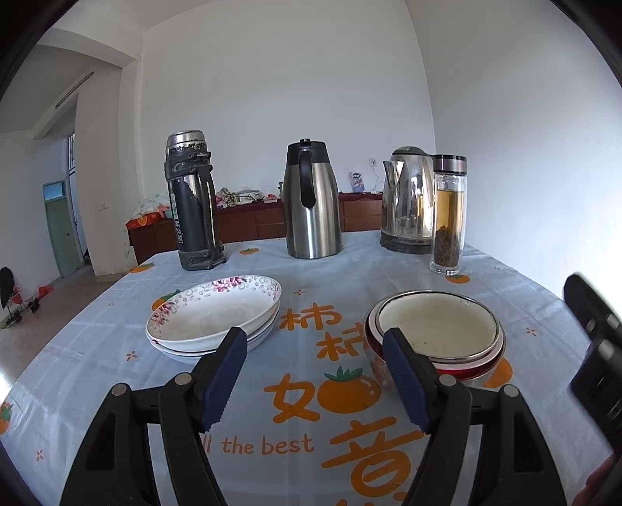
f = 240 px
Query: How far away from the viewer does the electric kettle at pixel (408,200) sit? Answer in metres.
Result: 0.50 metres
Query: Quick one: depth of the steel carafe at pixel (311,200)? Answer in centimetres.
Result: 45 centimetres
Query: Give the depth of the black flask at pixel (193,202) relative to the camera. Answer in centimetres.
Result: 46 centimetres
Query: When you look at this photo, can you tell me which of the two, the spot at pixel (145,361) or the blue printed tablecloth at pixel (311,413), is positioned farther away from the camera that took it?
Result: the spot at pixel (145,361)
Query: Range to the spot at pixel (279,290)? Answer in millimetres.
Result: 268 millimetres
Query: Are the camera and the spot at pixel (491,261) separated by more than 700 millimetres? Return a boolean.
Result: false
